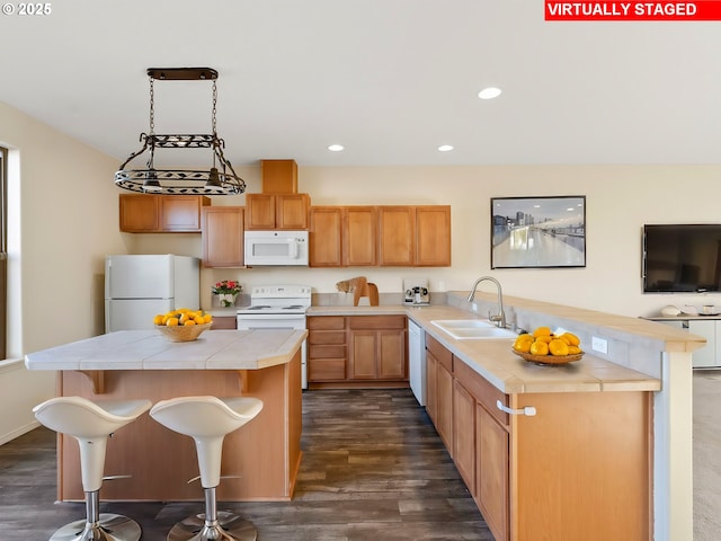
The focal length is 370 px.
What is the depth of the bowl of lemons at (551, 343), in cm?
170.5
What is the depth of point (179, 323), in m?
2.26
